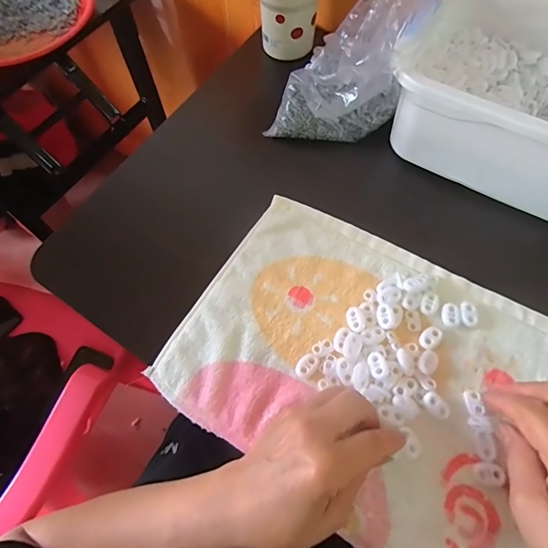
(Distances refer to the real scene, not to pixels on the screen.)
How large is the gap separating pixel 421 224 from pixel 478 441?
25.9cm

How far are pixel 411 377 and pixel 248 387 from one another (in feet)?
0.442

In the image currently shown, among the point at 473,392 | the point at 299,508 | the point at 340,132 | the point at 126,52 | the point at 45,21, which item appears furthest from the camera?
the point at 126,52

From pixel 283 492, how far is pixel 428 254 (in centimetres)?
34.7

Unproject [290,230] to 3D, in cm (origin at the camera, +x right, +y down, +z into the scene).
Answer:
(1.7, -4.8, 41.4)

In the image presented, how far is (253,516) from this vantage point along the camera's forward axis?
0.290 meters

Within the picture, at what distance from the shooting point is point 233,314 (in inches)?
14.95

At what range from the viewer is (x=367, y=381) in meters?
0.351

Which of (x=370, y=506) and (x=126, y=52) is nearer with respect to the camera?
(x=370, y=506)

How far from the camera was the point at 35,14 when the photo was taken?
587mm

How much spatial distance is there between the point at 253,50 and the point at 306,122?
169 millimetres

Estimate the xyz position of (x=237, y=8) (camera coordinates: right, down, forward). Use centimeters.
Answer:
(-6.3, -46.2, 63.9)

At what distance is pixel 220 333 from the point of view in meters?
0.373

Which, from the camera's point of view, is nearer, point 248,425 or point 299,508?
point 299,508

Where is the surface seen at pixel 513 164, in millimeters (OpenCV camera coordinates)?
(223, -104, 377)

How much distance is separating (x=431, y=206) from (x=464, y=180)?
0.077 m

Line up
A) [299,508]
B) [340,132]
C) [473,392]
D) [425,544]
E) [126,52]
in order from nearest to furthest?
[299,508], [425,544], [473,392], [340,132], [126,52]

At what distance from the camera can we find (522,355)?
36.7 cm

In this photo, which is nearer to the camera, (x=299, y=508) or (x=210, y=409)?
(x=299, y=508)

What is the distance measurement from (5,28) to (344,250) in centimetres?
63.5

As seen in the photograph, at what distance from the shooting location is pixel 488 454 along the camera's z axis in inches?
13.11

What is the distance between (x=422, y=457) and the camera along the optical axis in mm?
332

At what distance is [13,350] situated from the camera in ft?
2.744
